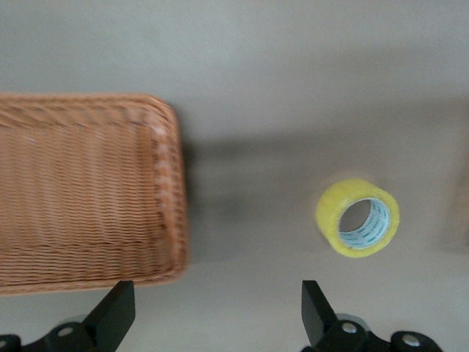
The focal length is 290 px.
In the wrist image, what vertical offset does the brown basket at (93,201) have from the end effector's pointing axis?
In tool coordinates, the vertical delta from the gripper's pointing axis to the brown basket is 1.1 centimetres up.
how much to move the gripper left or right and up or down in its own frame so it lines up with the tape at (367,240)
The alignment correction needed for the tape at (367,240) in gripper coordinates is 21.4 centimetres to the right and 5.7 centimetres down.
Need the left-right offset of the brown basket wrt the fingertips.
The arm's lateral step to align the jaws with the brown basket is 19.0 centimetres to the left.
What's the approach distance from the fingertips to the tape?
The gripper's remaining advance to be level with the tape is 27.4 centimetres.
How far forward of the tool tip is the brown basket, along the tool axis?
The forward offset of the brown basket from the gripper's fingertips along the approach axis is 23.0 centimetres.
